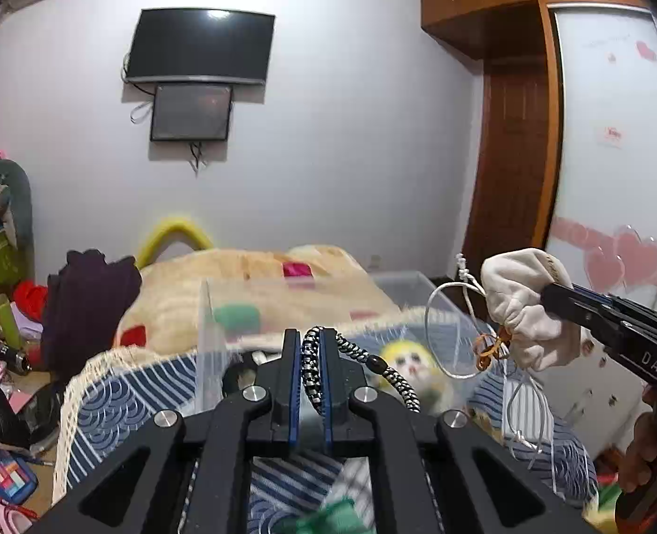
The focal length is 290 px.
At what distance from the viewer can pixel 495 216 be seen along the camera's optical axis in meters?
1.951

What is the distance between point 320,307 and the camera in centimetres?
32.6

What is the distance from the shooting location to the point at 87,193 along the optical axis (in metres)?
1.062

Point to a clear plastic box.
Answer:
[213, 319]

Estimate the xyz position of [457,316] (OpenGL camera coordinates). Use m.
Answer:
(0.139, -0.053, -0.285)

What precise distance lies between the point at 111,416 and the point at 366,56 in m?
1.962

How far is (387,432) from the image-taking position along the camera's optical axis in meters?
0.066

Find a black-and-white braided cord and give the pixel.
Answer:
(311,371)

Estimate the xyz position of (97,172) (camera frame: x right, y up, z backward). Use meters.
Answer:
(-1.155, 0.482, -1.055)

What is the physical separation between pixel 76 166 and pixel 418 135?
212.4 cm

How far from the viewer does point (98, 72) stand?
33.09 inches

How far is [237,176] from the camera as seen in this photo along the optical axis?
1413mm

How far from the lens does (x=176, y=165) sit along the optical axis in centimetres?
125.0

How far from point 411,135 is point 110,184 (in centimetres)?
186.6

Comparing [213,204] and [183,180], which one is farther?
[213,204]

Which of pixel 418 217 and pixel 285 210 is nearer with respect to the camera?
pixel 285 210

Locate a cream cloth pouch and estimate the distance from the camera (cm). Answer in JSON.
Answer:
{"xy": [523, 310], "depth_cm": 14.9}

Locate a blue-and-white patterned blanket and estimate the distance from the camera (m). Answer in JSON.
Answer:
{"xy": [123, 394], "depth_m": 0.201}

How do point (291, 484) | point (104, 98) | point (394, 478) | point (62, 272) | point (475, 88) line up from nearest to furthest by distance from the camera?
point (394, 478)
point (291, 484)
point (62, 272)
point (104, 98)
point (475, 88)

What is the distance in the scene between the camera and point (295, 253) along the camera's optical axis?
0.907 m

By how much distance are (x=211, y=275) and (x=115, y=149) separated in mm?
1041
